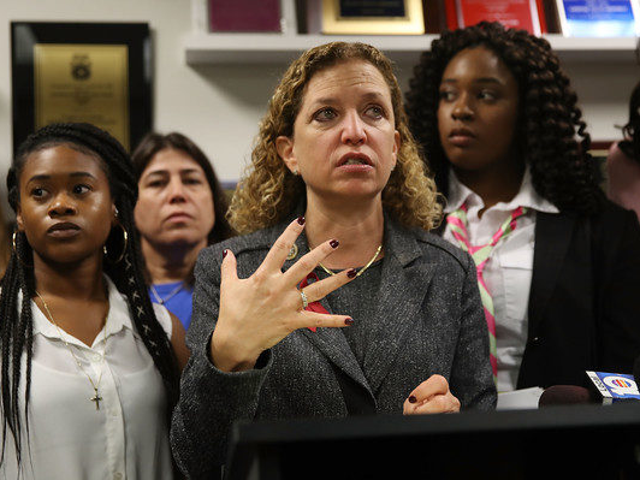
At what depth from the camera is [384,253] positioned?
171 cm

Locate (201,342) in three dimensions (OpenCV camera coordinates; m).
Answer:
(-0.22, 0.19, 1.44)

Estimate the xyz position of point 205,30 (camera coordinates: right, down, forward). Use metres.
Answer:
(-0.45, -0.81, 3.00)

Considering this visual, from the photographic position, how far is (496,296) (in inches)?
81.3

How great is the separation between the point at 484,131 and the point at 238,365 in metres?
1.18

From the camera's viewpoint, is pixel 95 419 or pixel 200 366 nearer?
pixel 200 366

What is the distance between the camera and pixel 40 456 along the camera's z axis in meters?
1.57

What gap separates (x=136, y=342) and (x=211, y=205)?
1.02 m

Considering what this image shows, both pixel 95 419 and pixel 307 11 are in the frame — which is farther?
pixel 307 11

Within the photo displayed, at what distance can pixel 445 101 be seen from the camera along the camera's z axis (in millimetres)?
2263

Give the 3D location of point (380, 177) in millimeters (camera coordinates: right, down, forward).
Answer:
(128, -132, 1625)

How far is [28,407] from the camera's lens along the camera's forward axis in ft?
5.16

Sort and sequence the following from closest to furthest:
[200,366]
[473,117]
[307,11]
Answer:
[200,366] < [473,117] < [307,11]

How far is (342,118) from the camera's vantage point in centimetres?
164

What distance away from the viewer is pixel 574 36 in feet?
10.4

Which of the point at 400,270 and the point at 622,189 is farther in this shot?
the point at 622,189

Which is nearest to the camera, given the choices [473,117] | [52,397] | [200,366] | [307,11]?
[200,366]

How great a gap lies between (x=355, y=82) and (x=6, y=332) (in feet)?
3.00

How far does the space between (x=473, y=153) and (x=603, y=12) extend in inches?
58.9

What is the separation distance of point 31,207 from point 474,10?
2100 millimetres

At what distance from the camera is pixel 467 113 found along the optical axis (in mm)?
2161

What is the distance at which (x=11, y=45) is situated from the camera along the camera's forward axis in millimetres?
3029

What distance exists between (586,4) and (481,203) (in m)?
1.54
